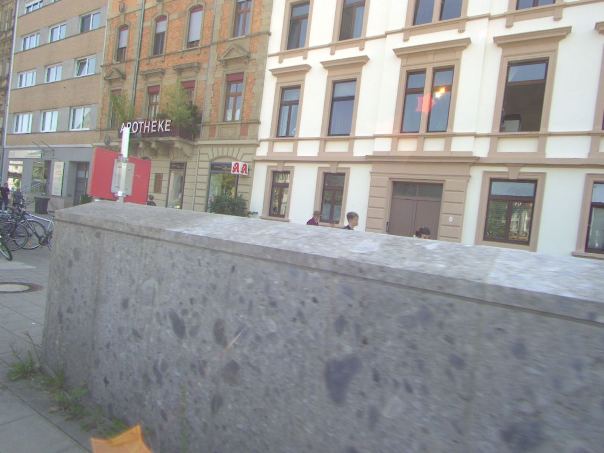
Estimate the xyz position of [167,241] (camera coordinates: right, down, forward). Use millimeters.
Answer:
(-786, 86, 2216)

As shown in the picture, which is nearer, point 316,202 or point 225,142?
point 316,202

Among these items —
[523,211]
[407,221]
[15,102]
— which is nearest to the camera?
[523,211]

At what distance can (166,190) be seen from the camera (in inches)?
776

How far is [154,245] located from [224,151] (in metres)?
15.8

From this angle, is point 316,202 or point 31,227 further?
point 316,202

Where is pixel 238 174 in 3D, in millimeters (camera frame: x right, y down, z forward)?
(-2777, -2191, 16501)

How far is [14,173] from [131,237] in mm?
36292

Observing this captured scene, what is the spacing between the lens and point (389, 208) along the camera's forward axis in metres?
13.2

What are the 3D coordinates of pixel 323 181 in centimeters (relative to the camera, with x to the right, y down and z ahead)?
(87, -172, 1482)

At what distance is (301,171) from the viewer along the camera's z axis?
15280 mm

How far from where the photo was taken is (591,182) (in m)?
10.00

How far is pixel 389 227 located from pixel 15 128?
32.1 m

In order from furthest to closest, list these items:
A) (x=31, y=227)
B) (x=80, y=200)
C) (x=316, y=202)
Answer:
1. (x=80, y=200)
2. (x=316, y=202)
3. (x=31, y=227)

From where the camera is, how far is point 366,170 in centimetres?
1372

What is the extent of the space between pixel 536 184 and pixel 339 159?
6517 mm

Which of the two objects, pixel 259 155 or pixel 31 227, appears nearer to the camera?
pixel 31 227

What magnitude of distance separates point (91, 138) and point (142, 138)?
23.3ft

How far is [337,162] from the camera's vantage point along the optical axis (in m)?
14.3

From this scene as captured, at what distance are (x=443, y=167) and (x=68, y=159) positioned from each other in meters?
24.3

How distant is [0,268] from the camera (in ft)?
22.7

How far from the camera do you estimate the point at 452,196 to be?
11776 millimetres

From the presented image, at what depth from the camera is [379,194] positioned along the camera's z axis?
13.2m
